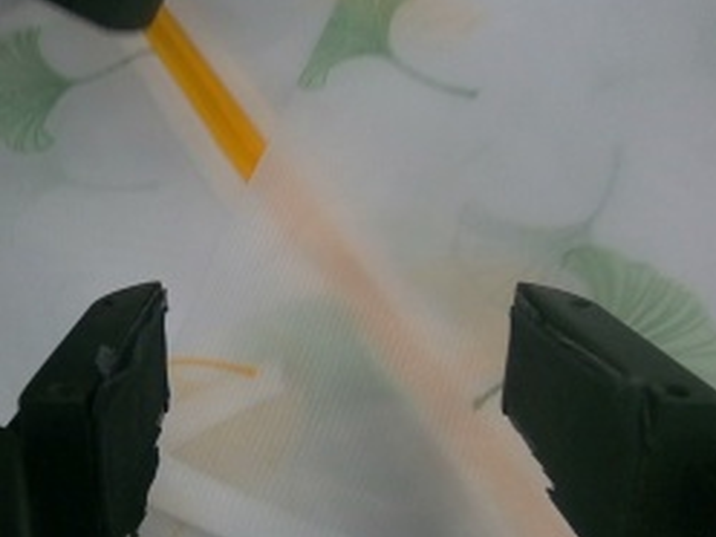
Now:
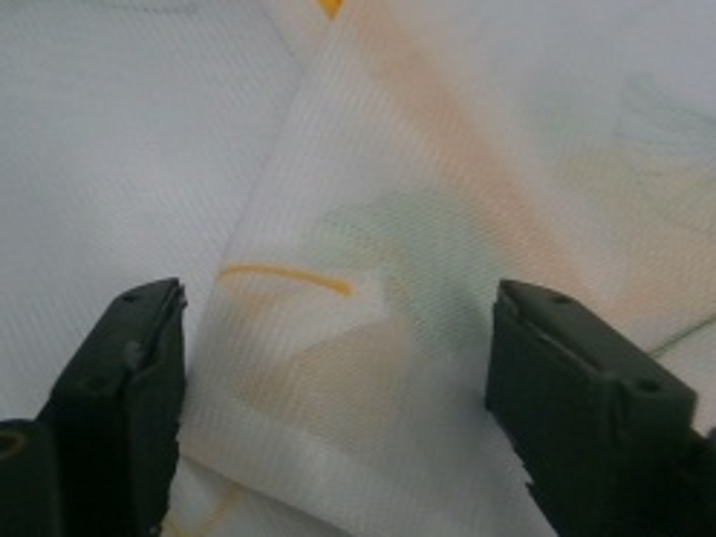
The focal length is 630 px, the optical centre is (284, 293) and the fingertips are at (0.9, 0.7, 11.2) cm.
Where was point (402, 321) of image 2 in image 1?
[295, 394]
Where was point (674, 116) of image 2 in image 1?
[496, 229]
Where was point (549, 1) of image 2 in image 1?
[403, 155]
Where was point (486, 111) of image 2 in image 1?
[358, 237]
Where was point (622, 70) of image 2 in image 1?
[457, 200]
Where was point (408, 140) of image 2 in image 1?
[302, 263]
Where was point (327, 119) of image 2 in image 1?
[245, 253]
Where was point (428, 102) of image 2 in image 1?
[316, 235]
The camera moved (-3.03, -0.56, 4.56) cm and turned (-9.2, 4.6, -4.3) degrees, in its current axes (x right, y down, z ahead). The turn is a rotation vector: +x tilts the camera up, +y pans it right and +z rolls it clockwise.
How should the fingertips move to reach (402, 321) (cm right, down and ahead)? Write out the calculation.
Same point in image 1: (295, 394)
Lens distortion: small
Without the rotation = (295, 394) rotated by (9.2, -4.6, 4.3) degrees = (241, 291)
Parallax in x = 241 - 402 = -161 px
Pixels from centre = 241 - 284 = -43 px
Depth = (focal length * move right - pixels from centre * move ahead) / parallax = (630 * (-3.03) - (-43) * 4.56) / (-161) = (-1908.9 - (-196.08)) / (-161) = -1712.82 / (-161) = 10.6 cm
Right of the camera = (x - centre x) * depth / focal length = (402 - 284) * 10.6 / 630 = 2.0 cm
Down from the camera = (y - centre y) * depth / focal length = (321 - 293) * 10.6 / 630 = 0.5 cm
From the fingertips = (right, down, depth) - fingertips = (2.0, 0.5, 10.6) - (0.9, 0.7, 11.2) = (1.1, -0.2, -0.6) cm
Would closing now pinch that exact spot? yes
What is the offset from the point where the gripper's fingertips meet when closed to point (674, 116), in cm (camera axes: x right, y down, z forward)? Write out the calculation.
Same point in image 1: (496, 229)
Lens distortion: small
Without the rotation = (496, 229) rotated by (9.2, -4.6, 4.3) degrees = (454, 142)
Parallax in x = 454 - 674 = -220 px
Pixels from centre = 454 - 284 = 170 px
Depth = (focal length * move right - pixels from centre * move ahead) / parallax = (630 * (-3.03) - 170 * 4.56) / (-220) = (-1908.9 - 775.2) / (-220) = -2684.1 / (-220) = 12.2 cm
Right of the camera = (x - centre x) * depth / focal length = (674 - 284) * 12.2 / 630 = 7.6 cm
Down from the camera = (y - centre y) * depth / focal length = (116 - 293) * 12.2 / 630 = -3.4 cm
From the fingertips = (right, down, depth) - fingertips = (7.6, -3.4, 12.2) - (0.9, 0.7, 11.2) = (6.7, -4.1, 1.0) cm
Would closing now pinch that exact spot? no
